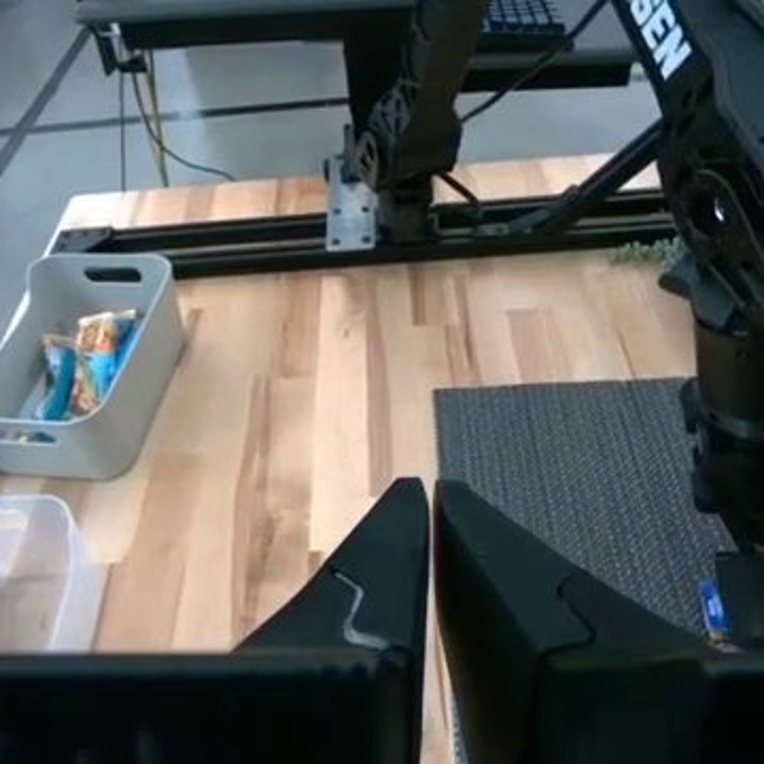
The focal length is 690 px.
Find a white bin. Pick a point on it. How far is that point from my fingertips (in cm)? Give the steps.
Where the fingertips would meet: at (428, 509), depth: about 11.0 cm
White bin: at (83, 285), depth: about 64.4 cm
Forward = object depth - fingertip depth = 64.4 - 11.0 = 53.4 cm
Right of the fingertips: about -27.4 cm
Down from the fingertips: about -11.6 cm
Total distance = sqrt(forward^2 + right^2 + down^2) = sqrt(53.4^2 + (-27.4)^2 + (-11.6)^2) = 61.1 cm
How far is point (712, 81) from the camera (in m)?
0.264
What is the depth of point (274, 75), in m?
2.994
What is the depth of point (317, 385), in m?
0.599
